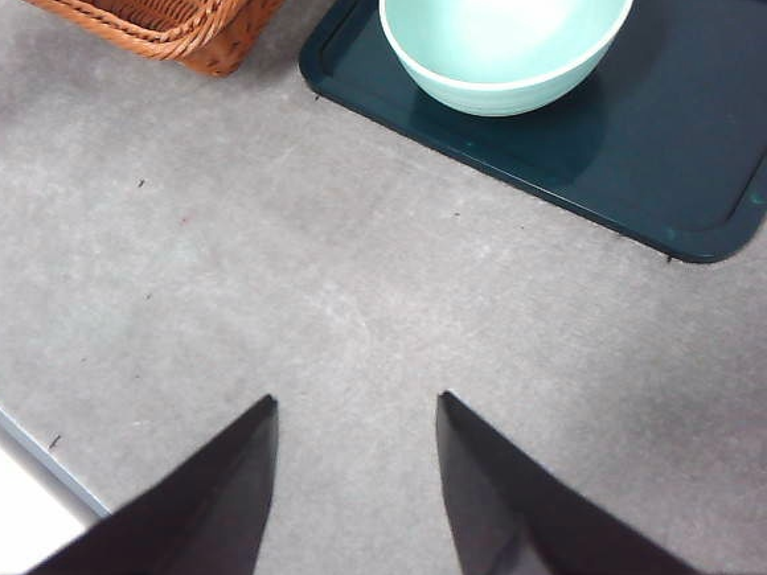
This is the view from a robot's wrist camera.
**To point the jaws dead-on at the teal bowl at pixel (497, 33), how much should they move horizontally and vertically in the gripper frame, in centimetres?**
right by 8 cm and up by 7 cm

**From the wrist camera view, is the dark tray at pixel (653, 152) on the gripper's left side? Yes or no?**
no

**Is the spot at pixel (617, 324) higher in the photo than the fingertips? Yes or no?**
yes

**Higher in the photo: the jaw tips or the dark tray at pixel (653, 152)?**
the dark tray at pixel (653, 152)

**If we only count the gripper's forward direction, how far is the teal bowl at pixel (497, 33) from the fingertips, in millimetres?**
about 260 mm

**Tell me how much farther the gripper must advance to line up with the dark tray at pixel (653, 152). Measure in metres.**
about 0.20 m

